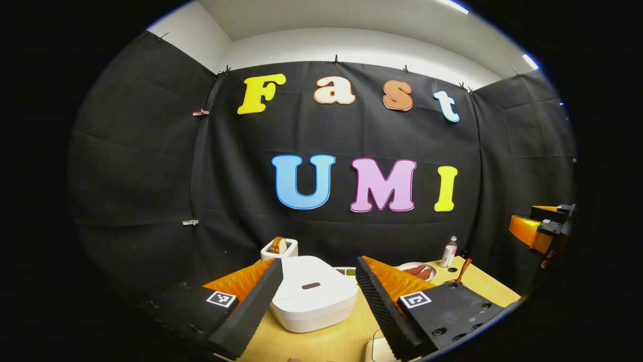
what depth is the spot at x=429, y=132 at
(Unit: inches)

about 33.4 inches

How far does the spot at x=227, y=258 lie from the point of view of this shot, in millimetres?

about 860 millimetres

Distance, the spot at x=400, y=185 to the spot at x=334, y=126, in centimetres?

about 51.0 centimetres

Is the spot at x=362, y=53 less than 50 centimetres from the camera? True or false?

false

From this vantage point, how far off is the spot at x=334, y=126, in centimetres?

about 89.1 centimetres

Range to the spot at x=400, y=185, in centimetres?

about 85.7 centimetres

